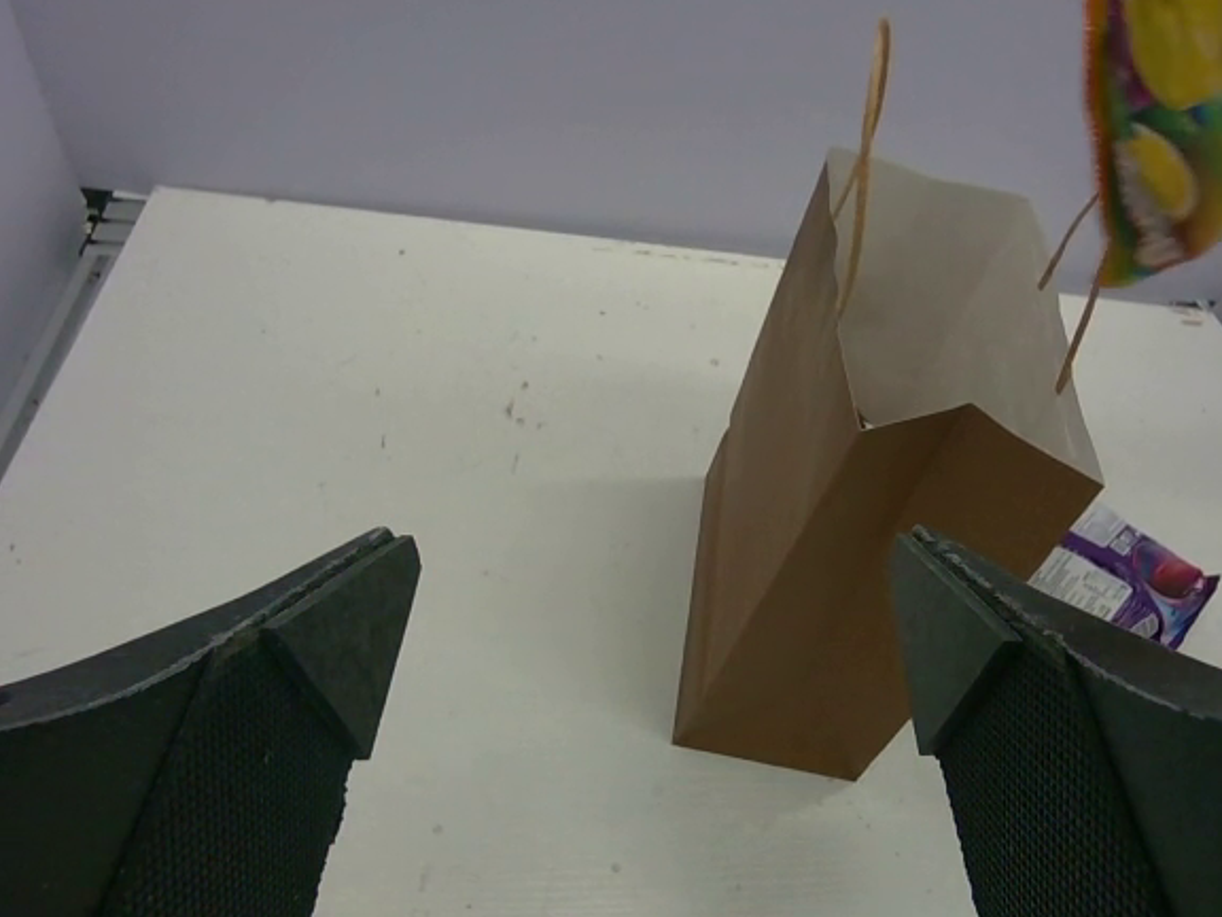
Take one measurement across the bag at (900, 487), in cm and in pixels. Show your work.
Physical size ≈ 33.4 cm
Edges: (797, 768), (1010, 194)
Apparent size = √((1010 − 797)² + (768 − 194)²) = 612 px
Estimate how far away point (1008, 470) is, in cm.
30.7
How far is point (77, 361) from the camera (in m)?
0.55
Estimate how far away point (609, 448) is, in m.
0.61
